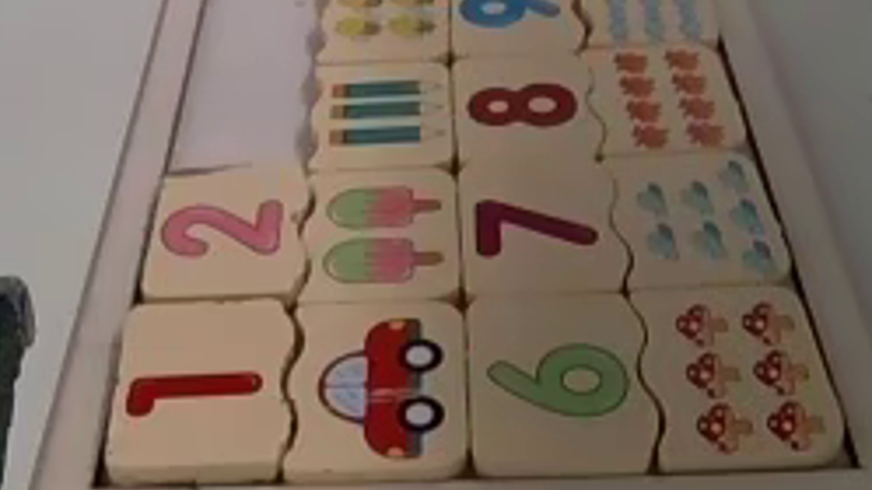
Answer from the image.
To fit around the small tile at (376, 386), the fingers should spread 27 mm.
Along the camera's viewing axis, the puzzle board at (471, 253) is 240 mm out.
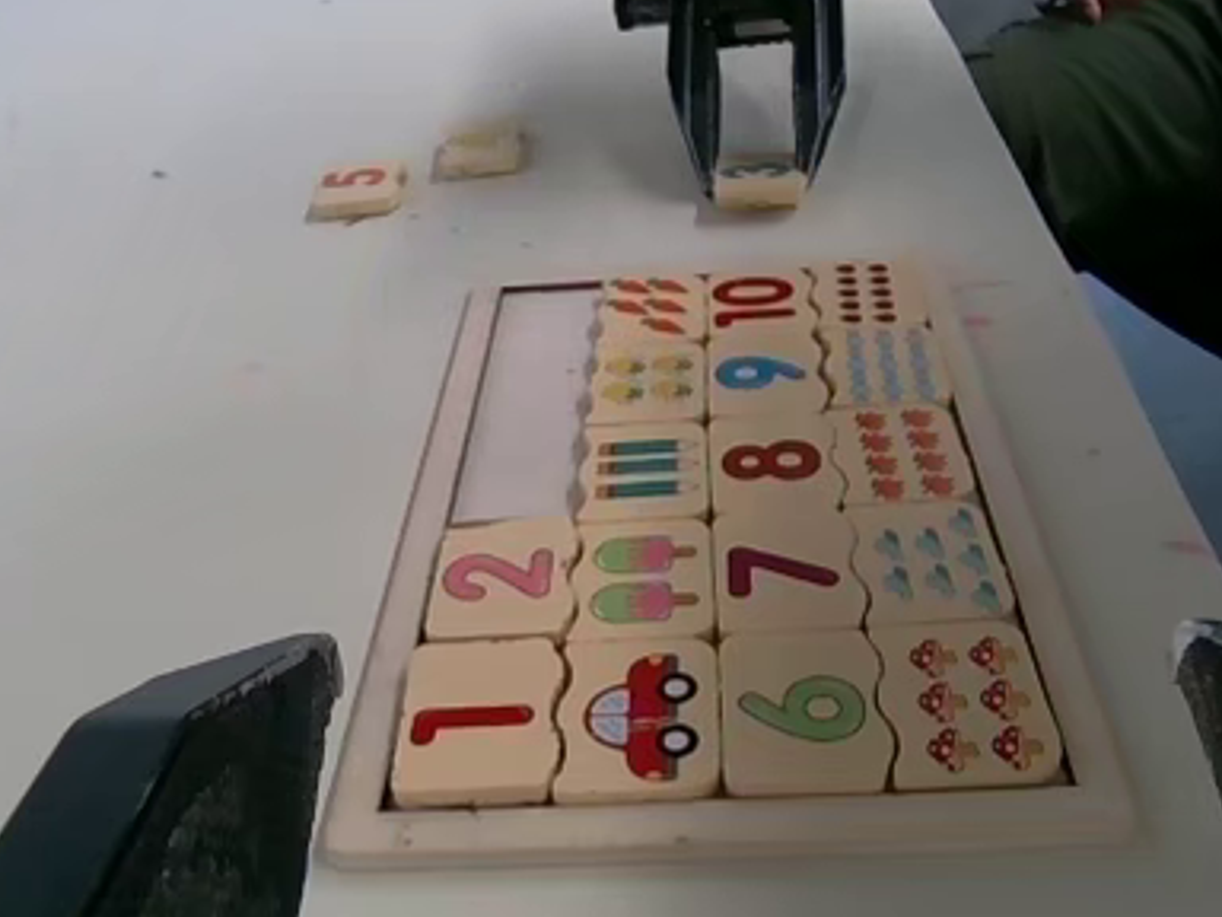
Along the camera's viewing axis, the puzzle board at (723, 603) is 238 mm out.
